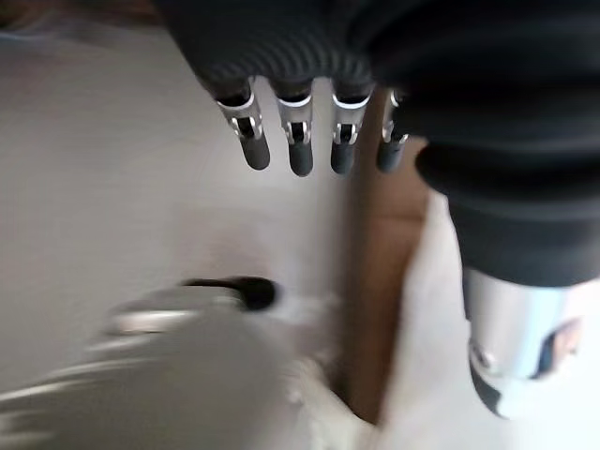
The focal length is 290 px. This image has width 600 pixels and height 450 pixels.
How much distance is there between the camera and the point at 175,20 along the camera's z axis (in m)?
0.07

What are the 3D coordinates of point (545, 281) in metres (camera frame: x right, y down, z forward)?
(0.078, 0.013, 0.096)

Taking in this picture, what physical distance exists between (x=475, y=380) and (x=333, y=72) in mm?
180

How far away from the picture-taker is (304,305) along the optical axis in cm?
63.3

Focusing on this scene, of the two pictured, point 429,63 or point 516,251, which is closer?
point 429,63

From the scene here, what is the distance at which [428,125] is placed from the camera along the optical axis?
0.07 meters

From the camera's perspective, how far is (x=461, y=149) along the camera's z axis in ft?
0.26

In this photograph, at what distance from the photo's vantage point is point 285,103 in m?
0.13

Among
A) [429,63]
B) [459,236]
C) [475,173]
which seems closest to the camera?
[429,63]

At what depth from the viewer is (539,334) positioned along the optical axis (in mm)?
127

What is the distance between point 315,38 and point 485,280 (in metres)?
0.11

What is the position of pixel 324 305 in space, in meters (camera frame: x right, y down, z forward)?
(0.040, 0.138, 0.637)

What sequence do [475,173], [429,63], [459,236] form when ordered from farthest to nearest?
[459,236], [475,173], [429,63]

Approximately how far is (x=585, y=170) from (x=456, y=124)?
0.109 ft

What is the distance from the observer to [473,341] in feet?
0.50

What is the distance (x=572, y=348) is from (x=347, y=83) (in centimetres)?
17.1

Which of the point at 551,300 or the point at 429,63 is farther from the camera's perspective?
the point at 551,300

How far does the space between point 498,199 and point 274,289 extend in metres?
0.56

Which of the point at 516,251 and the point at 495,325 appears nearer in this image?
the point at 516,251

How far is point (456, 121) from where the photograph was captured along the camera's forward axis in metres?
0.06

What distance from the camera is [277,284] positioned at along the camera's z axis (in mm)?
616

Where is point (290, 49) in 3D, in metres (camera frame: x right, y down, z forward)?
(-0.004, -0.044, 0.067)

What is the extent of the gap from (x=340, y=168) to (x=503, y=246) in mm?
107
